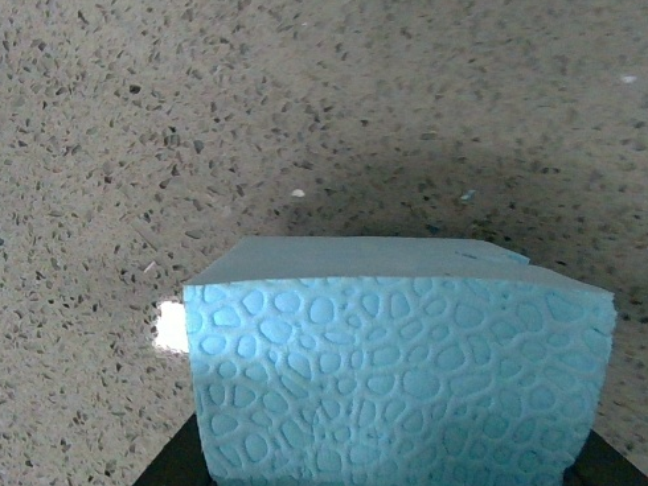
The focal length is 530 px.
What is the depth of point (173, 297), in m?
0.144
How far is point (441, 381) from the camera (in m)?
0.067
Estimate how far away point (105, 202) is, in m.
0.143
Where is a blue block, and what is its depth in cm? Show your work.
Location: (398, 390)
Edge pixels: (196, 401), (597, 401)
Size in pixels = 597 - 196 = 401 px
Actual size ≈ 5.2 cm
Distance from the camera = focal length * actual size / size in pixels = 530 * 5.2 / 401 = 6.9 cm
